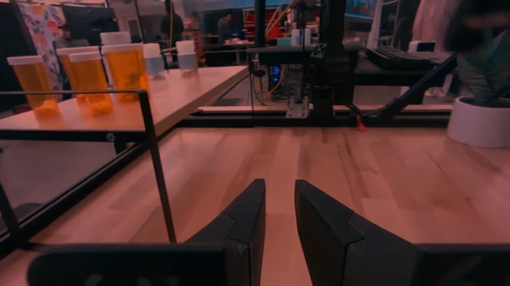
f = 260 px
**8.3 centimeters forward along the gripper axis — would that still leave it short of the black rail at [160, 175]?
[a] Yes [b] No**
[a]

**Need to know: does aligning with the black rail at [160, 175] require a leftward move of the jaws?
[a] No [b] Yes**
[b]

